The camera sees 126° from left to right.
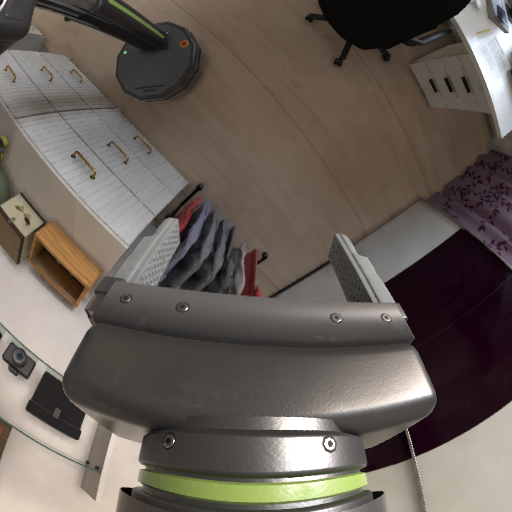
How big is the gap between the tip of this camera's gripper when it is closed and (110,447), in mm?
851

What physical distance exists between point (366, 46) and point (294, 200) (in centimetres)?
113.2

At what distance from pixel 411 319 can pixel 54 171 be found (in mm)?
1757

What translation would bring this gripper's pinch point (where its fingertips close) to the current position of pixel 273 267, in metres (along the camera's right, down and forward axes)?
(0.147, 0.110, 1.778)

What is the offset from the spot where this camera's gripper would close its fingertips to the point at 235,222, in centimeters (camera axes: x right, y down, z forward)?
(-15.4, -23.8, 155.9)

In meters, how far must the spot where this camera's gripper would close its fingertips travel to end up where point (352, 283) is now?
0.073

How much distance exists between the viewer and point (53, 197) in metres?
0.620

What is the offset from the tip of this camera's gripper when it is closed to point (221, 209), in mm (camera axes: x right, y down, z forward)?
(-253, -327, 1503)

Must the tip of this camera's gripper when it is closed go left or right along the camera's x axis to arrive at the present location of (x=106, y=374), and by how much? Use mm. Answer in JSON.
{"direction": "left", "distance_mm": 38}

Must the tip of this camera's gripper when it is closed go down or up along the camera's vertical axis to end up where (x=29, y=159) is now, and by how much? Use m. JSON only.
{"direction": "up", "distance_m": 0.355}

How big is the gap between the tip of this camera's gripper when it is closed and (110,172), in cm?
101.2

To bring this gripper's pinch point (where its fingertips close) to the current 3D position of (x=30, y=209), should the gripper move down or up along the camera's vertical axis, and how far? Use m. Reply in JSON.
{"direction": "up", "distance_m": 0.177}

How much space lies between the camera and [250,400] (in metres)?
0.046

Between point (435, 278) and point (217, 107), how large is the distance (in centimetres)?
169.8

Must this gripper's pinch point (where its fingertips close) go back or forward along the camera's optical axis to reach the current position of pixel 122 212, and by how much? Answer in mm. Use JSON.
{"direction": "forward", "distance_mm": 647}

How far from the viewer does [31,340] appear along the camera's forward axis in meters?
0.572

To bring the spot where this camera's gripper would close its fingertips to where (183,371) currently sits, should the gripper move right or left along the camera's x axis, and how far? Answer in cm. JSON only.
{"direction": "left", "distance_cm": 1.8}

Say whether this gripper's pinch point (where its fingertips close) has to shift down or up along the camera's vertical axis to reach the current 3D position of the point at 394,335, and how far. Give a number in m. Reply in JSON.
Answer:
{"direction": "down", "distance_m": 0.040}

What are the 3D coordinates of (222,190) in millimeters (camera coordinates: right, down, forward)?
(-237, -463, 1587)

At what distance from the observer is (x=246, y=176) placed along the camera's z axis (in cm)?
153.2
